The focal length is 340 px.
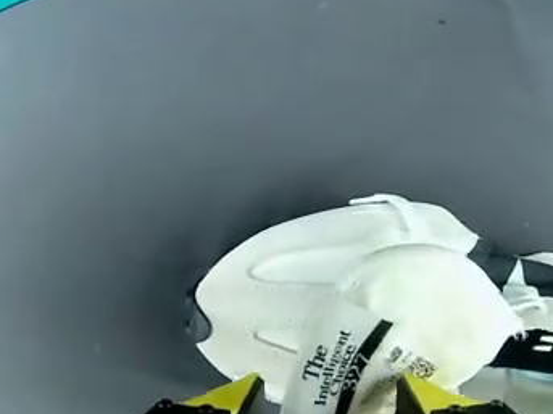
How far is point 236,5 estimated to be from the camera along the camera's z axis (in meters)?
0.191

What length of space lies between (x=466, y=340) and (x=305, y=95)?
151mm

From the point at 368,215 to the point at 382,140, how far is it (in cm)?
6.2

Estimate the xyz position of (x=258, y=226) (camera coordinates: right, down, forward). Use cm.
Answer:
(-1.0, 1.1, 19.0)

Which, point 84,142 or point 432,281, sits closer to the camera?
point 432,281

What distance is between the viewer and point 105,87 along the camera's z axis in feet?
0.642

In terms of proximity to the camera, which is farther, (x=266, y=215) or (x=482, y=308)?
(x=266, y=215)

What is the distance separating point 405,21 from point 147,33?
6.53 inches

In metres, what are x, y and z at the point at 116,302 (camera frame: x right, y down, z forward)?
(-0.104, 0.057, 0.195)

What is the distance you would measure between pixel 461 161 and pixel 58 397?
33.8 cm

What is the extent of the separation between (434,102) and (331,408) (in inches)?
6.95

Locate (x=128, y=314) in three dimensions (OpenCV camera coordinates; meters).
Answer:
(-0.097, 0.065, 0.195)

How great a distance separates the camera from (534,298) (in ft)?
0.355

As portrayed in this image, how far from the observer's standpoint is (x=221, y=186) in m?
0.191

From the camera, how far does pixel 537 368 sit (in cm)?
14.3

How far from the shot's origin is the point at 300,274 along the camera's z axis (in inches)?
5.22

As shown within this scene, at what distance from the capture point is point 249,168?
0.190 m

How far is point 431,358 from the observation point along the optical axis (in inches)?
3.94

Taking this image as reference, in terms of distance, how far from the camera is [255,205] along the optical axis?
19.0 cm

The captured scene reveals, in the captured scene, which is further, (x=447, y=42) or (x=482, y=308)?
(x=447, y=42)

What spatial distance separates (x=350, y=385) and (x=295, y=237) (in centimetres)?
6.6
